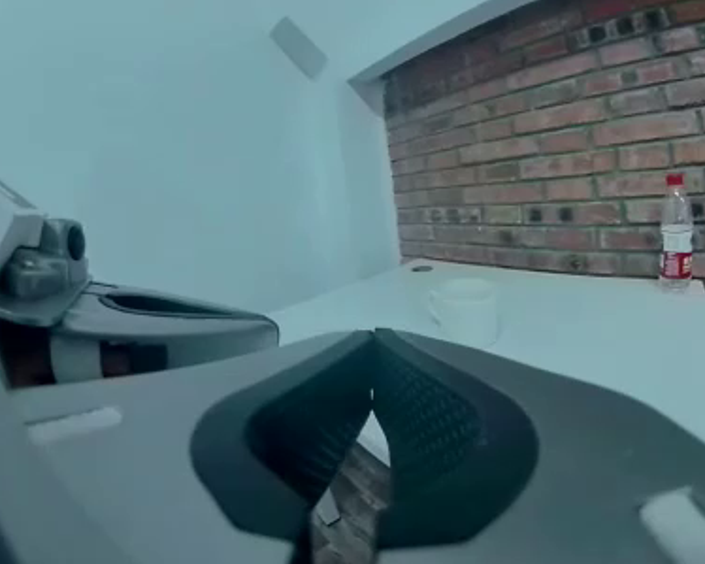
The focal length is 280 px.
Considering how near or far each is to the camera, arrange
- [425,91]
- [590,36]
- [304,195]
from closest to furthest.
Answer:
1. [590,36]
2. [425,91]
3. [304,195]

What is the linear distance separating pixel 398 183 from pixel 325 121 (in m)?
0.35

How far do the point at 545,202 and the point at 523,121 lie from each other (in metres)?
0.22

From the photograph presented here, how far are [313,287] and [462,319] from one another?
2.279 ft

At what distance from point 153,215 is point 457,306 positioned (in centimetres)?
83.5

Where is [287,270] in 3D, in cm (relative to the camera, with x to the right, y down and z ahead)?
(-22.3, -3.4, 98.6)

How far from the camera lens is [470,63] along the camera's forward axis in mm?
599

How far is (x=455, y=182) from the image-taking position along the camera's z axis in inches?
30.87

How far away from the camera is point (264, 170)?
2.860 feet

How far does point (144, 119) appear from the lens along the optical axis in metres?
0.65

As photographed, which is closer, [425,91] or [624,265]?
[624,265]

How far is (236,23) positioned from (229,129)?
398mm

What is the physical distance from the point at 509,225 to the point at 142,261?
1046 millimetres

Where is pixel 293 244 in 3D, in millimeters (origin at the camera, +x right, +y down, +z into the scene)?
(-206, -125, 977)

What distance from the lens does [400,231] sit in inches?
40.96

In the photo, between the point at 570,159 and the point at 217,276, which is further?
the point at 217,276

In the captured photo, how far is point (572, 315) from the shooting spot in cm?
44.4

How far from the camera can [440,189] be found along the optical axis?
83.7 cm

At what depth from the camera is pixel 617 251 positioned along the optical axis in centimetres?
49.0

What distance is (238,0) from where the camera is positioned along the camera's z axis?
657 mm

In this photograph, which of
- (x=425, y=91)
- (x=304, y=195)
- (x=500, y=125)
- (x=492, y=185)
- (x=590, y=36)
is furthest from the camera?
(x=304, y=195)

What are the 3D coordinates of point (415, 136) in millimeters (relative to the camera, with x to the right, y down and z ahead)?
(212, -480, 849)
